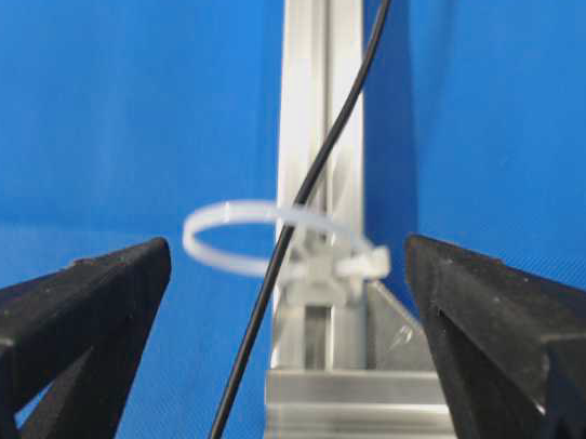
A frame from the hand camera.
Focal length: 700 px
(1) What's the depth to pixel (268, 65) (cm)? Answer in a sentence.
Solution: The distance from the camera to pixel (268, 65) comes out to 29.2 cm.
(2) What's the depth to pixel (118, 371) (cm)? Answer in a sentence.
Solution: The distance from the camera to pixel (118, 371) comes out to 13.0 cm.
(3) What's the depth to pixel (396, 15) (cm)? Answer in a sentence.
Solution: The distance from the camera to pixel (396, 15) comes out to 30.2 cm.
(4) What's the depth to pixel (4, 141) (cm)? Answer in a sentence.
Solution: The distance from the camera to pixel (4, 141) comes out to 28.1 cm.
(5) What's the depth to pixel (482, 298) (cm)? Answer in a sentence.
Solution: The distance from the camera to pixel (482, 298) comes out to 10.8 cm.
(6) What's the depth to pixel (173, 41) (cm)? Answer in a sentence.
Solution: The distance from the camera to pixel (173, 41) comes out to 29.9 cm.
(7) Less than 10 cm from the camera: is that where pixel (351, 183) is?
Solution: no
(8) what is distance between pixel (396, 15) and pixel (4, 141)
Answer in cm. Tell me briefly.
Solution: Pixel (396, 15) and pixel (4, 141) sit about 17.0 cm from each other.
